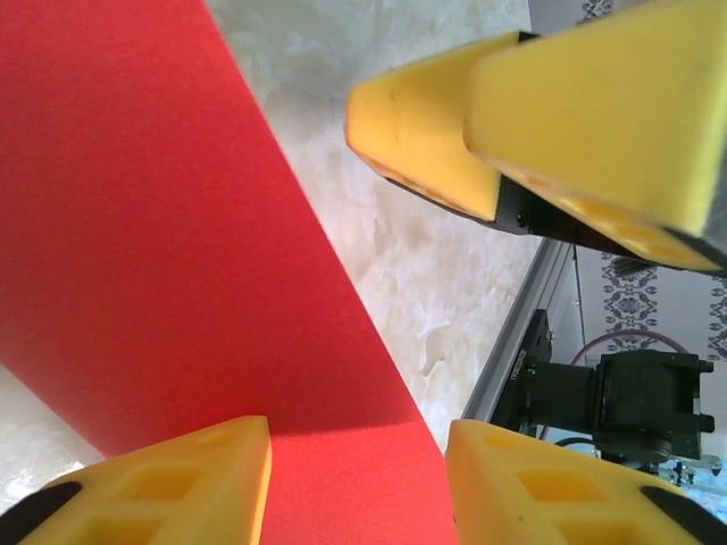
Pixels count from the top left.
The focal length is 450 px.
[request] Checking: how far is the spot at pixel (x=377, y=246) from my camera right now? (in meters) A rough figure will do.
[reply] Approximately 0.24 meters
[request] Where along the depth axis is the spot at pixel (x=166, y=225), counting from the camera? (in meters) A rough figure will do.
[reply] Approximately 0.08 meters
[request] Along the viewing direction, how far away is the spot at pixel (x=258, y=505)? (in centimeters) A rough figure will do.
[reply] Approximately 8 centimeters
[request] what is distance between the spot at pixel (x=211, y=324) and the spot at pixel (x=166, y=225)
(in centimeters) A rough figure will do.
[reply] Approximately 2 centimeters
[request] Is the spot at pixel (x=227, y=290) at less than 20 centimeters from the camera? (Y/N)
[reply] Y
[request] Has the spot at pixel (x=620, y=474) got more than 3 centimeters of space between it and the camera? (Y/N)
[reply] Y
